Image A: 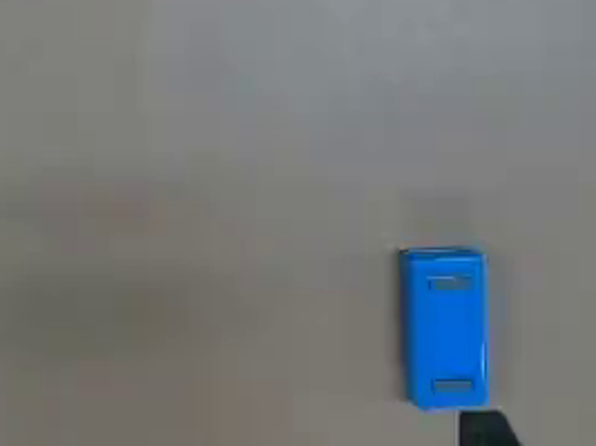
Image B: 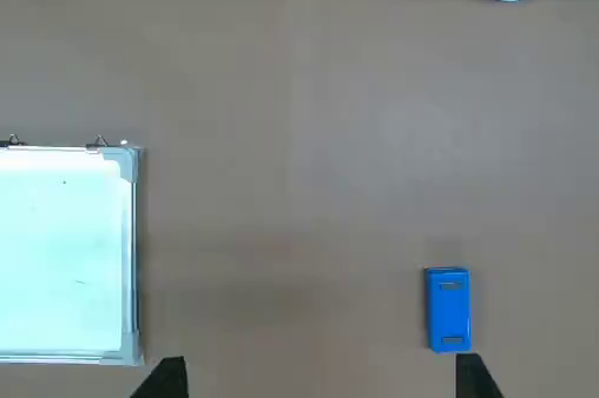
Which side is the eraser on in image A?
Right
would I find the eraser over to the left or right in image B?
Right
